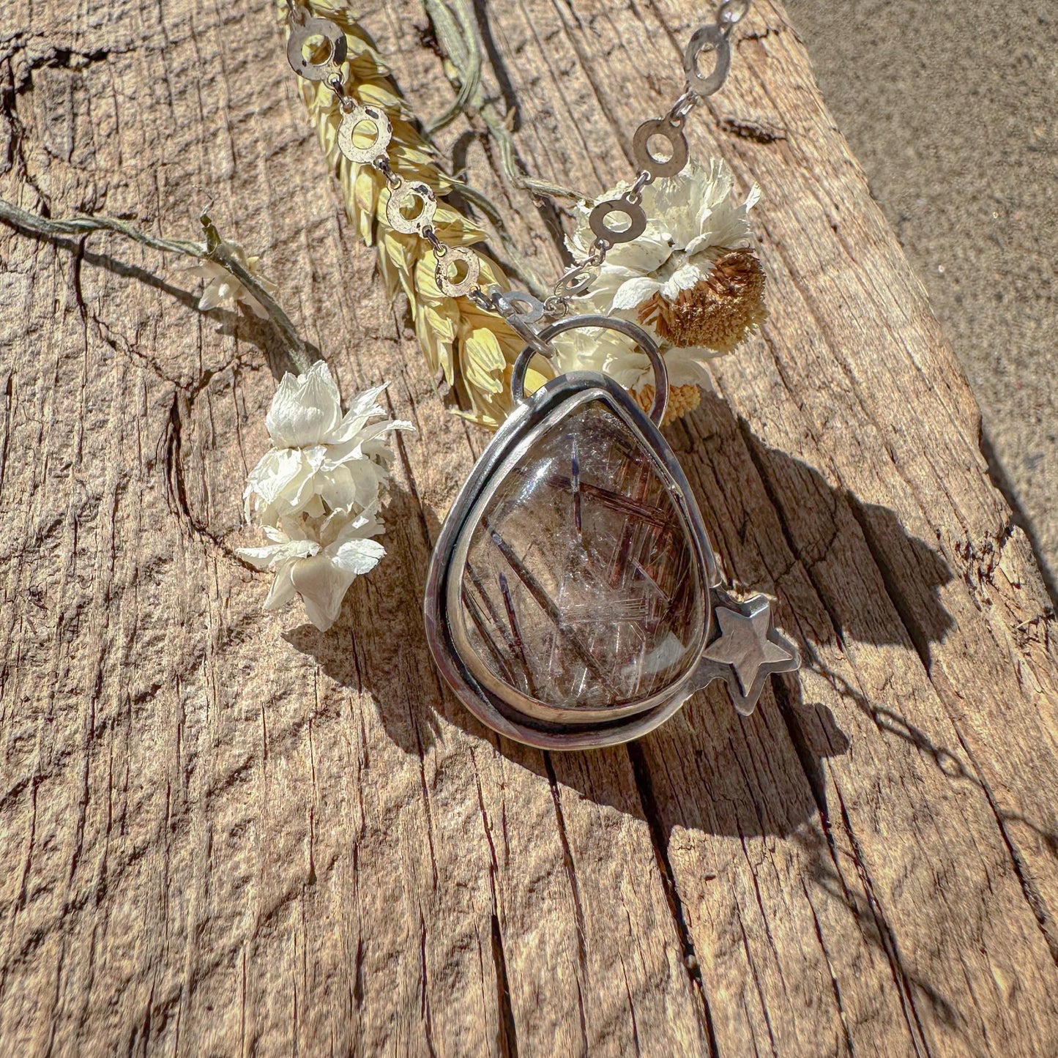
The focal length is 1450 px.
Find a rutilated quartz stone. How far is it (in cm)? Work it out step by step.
Location: (583, 572)
Opposite edges: (579, 408), (587, 706)
Span in pixels = sqrt((587 - 579)^2 + (706 - 408)^2) = 298 px
Physical span: about 2.6 cm
Depth = focal length * physical span / span in pixels = 1450 * 2.6 / 298 = 12.7 cm
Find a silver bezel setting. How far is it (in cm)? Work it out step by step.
Location: (452, 559)
Opposite edges: (537, 746), (575, 371)
Span in pixels = sqrt((575 - 537)^2 + (746 - 371)^2) = 377 px
Physical span: about 3.3 cm
Depth = focal length * physical span / span in pixels = 1450 * 3.3 / 377 = 12.7 cm
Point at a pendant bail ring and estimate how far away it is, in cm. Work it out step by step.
Location: (605, 325)
Opposite edges: (525, 347), (665, 365)
Span in pixels = sqrt((665 - 525)^2 + (365 - 347)^2) = 141 px
Physical span: about 1.3 cm
Depth = focal length * physical span / span in pixels = 1450 * 1.3 / 141 = 13.4 cm
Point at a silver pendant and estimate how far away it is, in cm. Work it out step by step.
Location: (586, 570)
Opposite edges: (526, 297), (621, 742)
Span in pixels = sqrt((621 - 526)^2 + (742 - 297)^2) = 455 px
Physical span: about 4.0 cm
Depth = focal length * physical span / span in pixels = 1450 * 4.0 / 455 = 12.7 cm
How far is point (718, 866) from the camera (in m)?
0.125
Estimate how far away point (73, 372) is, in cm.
14.2
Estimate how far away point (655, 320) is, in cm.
13.1
